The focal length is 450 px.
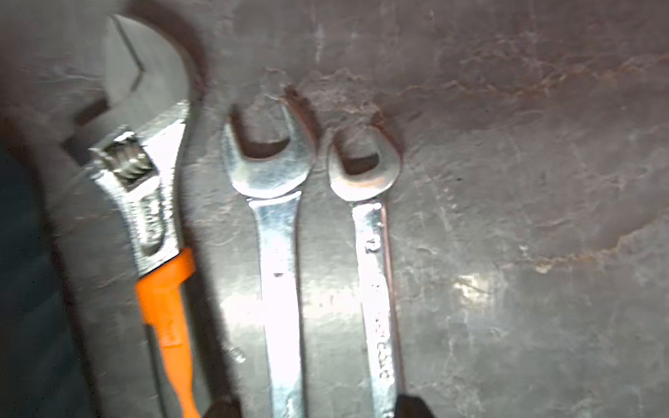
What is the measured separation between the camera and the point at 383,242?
175 millimetres

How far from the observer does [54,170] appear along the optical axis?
0.174 m

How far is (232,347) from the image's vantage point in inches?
7.54

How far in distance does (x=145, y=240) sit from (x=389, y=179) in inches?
3.74

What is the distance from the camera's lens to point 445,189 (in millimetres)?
169

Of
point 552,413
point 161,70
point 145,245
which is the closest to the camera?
point 161,70

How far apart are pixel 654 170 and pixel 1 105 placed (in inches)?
9.65

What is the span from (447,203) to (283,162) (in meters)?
0.063

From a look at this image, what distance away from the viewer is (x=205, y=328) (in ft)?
0.598

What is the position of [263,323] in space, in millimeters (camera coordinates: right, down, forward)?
(-30, 43, 188)

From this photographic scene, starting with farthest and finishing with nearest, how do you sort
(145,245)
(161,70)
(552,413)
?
(552,413)
(145,245)
(161,70)

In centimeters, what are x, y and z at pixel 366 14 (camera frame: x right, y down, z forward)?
(1.1, -6.4, 15.3)

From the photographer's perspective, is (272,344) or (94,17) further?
(272,344)

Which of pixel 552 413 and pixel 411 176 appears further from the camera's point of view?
pixel 552 413

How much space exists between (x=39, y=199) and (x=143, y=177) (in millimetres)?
52

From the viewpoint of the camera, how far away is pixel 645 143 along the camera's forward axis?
0.161m

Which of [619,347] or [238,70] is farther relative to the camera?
[619,347]

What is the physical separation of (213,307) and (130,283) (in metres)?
0.036

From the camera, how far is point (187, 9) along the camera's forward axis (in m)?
0.155

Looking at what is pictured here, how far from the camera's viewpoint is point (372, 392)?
0.192m

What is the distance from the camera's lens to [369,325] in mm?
184

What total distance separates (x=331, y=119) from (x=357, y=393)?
0.107 m

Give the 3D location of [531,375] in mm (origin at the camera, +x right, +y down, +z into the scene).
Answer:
(77, 61, 188)
